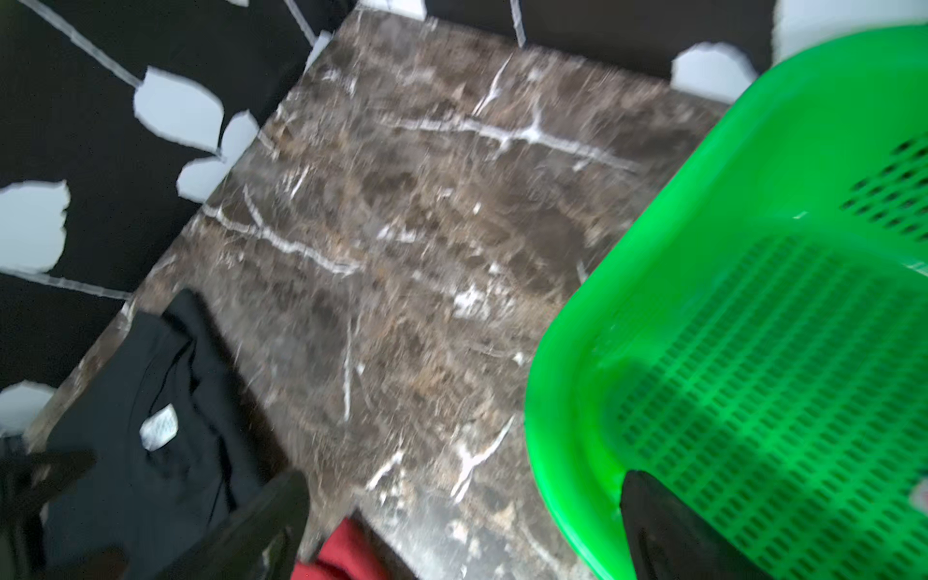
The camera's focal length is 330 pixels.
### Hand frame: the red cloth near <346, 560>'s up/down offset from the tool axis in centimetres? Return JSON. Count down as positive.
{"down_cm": 17}

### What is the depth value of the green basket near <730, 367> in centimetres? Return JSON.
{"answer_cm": 21}

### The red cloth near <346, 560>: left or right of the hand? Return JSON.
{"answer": "left"}

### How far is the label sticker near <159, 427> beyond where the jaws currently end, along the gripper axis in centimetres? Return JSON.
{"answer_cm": 17}

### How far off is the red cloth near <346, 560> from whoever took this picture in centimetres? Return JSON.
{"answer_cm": 23}

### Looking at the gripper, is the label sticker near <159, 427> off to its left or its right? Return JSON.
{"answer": "left"}

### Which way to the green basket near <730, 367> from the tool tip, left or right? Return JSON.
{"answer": "right"}

